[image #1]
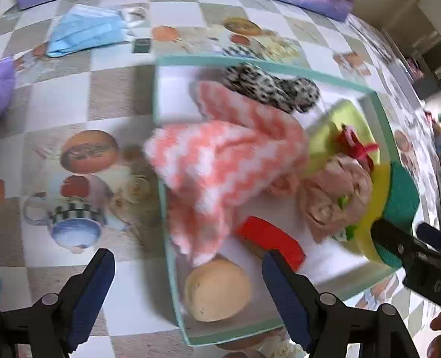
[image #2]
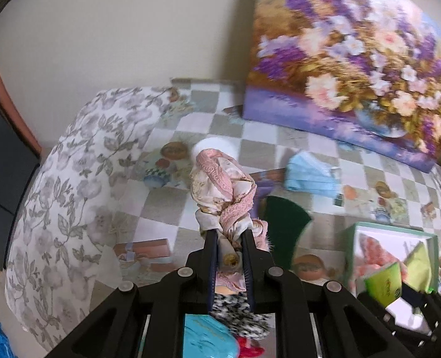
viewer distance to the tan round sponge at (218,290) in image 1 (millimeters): 154
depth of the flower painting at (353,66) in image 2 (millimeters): 243
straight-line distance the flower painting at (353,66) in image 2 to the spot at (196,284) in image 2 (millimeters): 398
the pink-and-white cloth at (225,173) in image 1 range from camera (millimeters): 152
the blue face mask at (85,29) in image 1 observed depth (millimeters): 173
